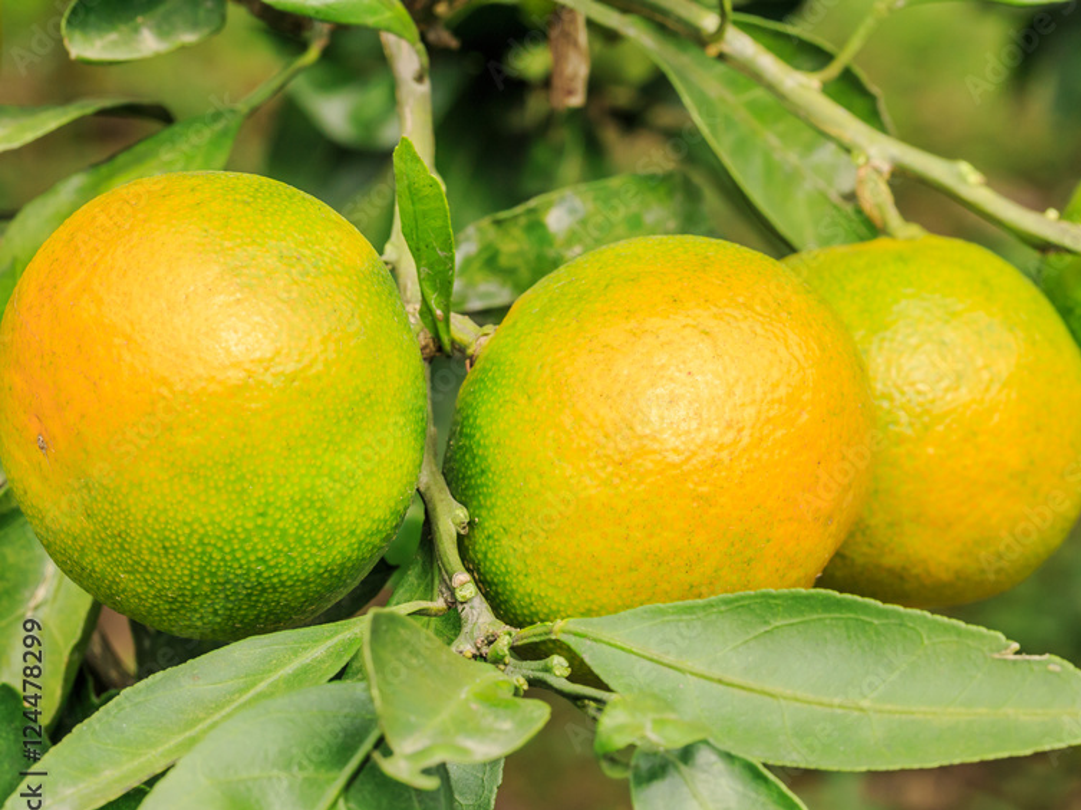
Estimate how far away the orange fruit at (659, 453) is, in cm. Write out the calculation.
Endpoints: (449, 437), (870, 435)
Physical size ≈ 5.9 cm
Size in pixels = √((870 - 449)² + (437 - 435)²) = 421 px
Focal length ≈ 4570 px
Distance = focal length · physical size / size in pixels = 4570 · 5.9 / 421 = 64.0 cm
